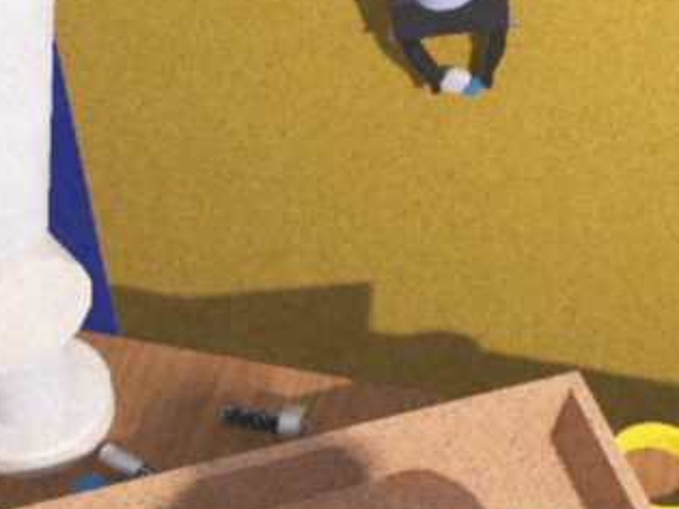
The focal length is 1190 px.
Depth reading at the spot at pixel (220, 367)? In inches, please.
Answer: 43.3 inches
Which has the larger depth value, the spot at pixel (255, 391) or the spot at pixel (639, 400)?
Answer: the spot at pixel (639, 400)
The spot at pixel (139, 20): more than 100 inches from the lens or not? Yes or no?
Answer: no
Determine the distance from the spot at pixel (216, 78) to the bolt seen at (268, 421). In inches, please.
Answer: 17.9 inches
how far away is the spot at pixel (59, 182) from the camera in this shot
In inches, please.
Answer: 101.5 inches
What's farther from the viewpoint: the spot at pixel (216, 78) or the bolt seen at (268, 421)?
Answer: the spot at pixel (216, 78)
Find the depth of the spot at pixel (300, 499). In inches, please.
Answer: 39.4 inches
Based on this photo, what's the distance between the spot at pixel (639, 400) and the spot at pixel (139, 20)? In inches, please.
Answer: 31.7 inches
